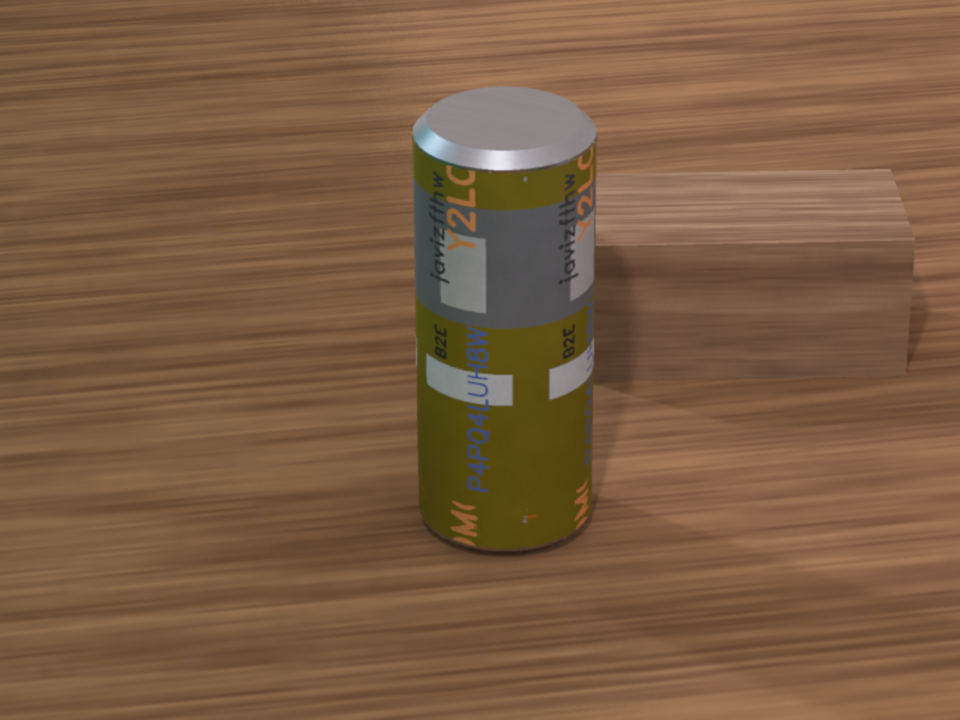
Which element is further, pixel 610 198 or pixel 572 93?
pixel 572 93

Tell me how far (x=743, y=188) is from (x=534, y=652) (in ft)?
0.724

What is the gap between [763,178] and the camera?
1.027 metres

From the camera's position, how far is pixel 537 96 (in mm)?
881

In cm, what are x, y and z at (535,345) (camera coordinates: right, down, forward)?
(1.6, -0.4, 87.5)

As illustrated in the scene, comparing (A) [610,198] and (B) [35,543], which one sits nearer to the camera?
(B) [35,543]

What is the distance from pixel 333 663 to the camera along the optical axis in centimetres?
86.3

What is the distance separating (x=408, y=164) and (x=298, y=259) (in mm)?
89

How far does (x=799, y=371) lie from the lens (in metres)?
1.007

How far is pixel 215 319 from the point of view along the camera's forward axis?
104.7 centimetres

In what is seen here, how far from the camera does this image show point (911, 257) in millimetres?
988

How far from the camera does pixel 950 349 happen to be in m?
1.025

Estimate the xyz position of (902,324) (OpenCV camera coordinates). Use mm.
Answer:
(140, -12, 1000)

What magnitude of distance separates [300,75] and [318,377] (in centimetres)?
25.4

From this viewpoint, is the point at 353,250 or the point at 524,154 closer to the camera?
the point at 524,154

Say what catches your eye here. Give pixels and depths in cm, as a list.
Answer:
- can (504, 317): 86.9 cm

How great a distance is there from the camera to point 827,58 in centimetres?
124.5

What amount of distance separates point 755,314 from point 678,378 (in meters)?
0.034
